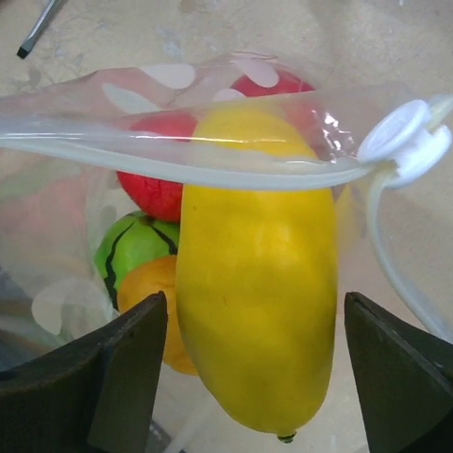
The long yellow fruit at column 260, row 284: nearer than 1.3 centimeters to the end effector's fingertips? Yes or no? no
